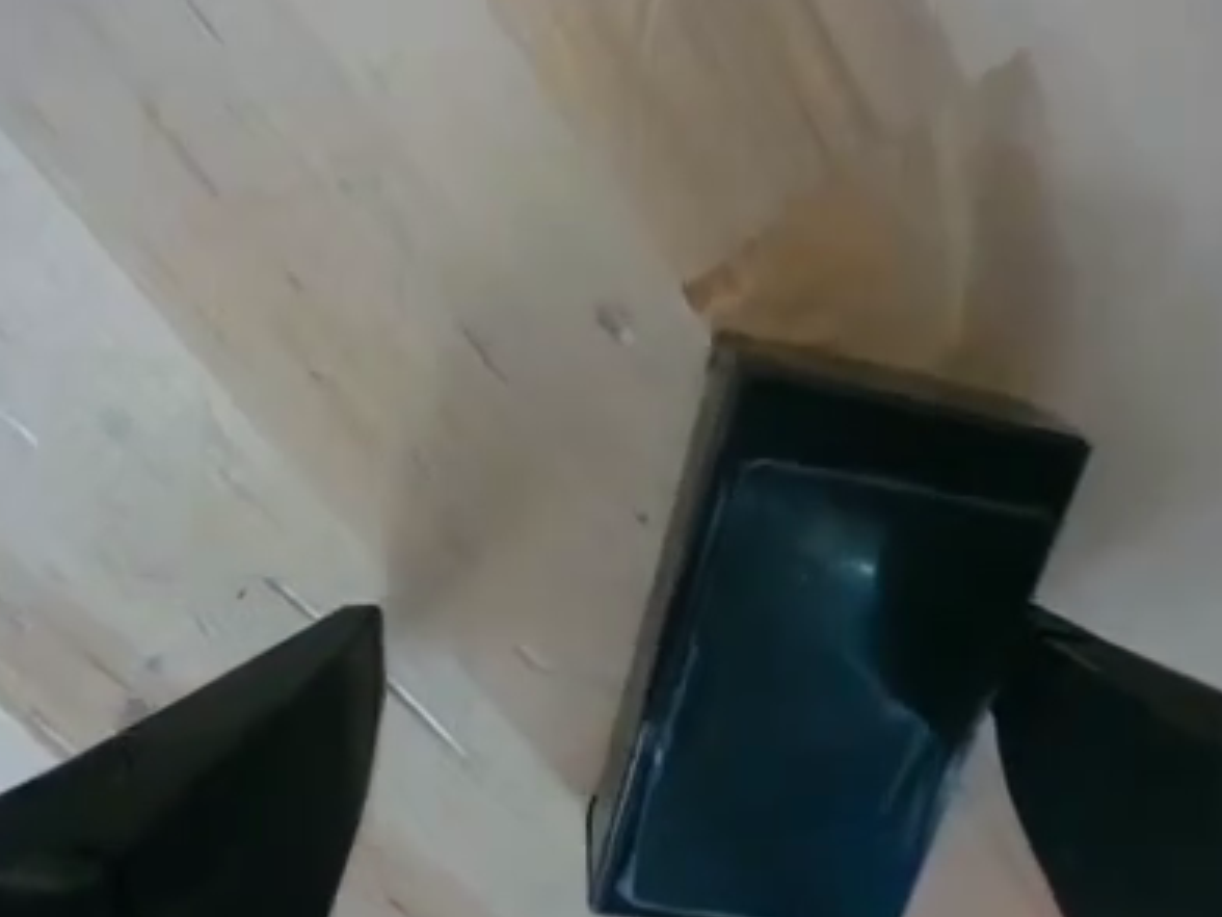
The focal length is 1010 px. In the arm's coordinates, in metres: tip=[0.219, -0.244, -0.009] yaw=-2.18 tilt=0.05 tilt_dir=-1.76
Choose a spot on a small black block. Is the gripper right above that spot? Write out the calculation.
Small black block: at (840, 690)
Spot straight below the gripper: (688, 644)
Offset right in the picture ≈ 0.013 m
Offset up in the picture ≈ 0.001 m
Picture right, in the arm's axes = (cos(yaw), sin(yaw)) = (cos(-2.18), sin(-2.18)) = (-0.572, -0.820)
Picture up, in the arm's axes = (-sin(yaw), cos(yaw)) = (0.820, -0.572)
Move = offset right × picture right + offset up × picture up = 0.013 × (-0.572, -0.820) + 0.001 × (0.820, -0.572) = (-0.007, -0.011) m
Target = tip + move = (0.219, -0.244) + (-0.007, -0.011) = (0.212, -0.255) m
Length of the move = √((-0.007)² + (-0.011)²) = 0.013 m
Lined up (within 0.02 m)? 0.013 < 0.02, so yes
